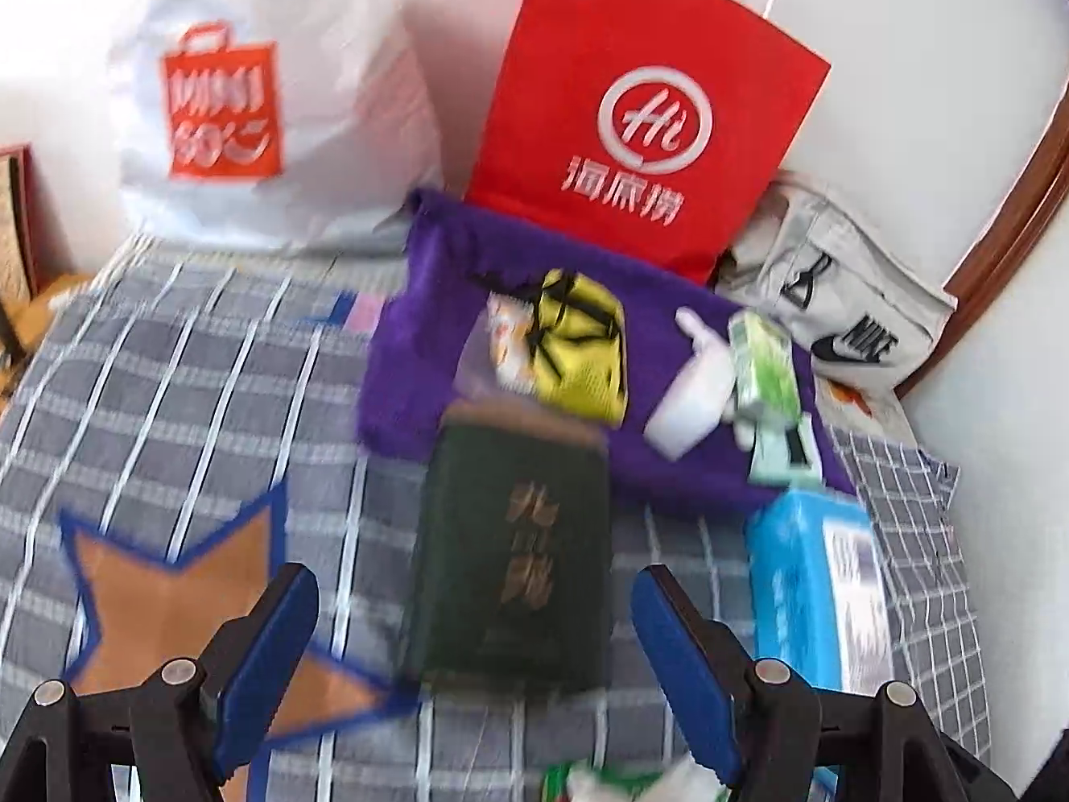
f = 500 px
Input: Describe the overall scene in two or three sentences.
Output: Assorted items are spread over a grey and white checked cloth, including a dark box-like object, a blue pack, a star shape and a folded cloth with small items on it. Several shopping and carry bags stand at the back against a pale wall. Two gripper fingers reach in from the bottom of the view.
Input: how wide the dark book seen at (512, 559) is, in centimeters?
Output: 7.9 cm.
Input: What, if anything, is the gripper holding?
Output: Nothing; it is open.
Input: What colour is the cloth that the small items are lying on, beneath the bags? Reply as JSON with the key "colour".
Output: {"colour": "purple"}
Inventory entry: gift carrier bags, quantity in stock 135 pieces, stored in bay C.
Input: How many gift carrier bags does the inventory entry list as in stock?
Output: The entry lists 135 pieces in stock.
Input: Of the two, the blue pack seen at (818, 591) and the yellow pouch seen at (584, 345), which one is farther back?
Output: The yellow pouch.
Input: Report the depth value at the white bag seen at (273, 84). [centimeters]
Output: 19.5 cm.
